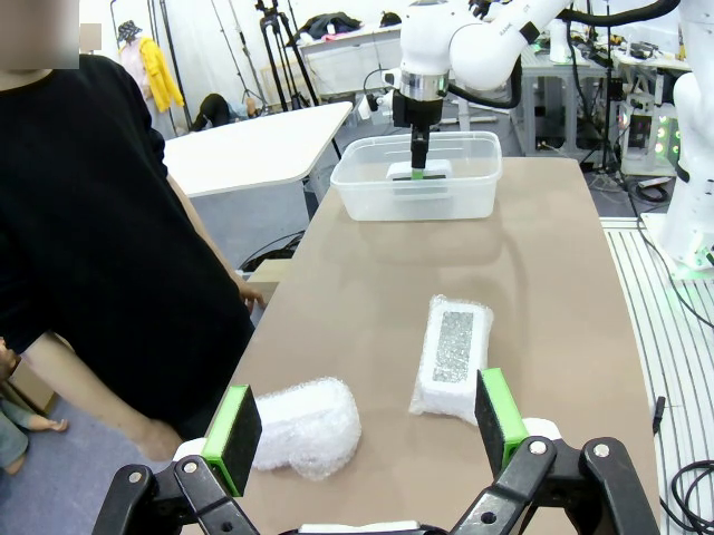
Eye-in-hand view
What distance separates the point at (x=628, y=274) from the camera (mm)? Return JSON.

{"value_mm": 731}

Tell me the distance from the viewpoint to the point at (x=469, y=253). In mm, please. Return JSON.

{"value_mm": 691}

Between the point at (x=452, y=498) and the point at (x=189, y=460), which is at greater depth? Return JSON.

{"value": "point at (x=452, y=498)"}

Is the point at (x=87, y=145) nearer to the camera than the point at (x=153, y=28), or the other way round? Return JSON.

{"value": "point at (x=87, y=145)"}

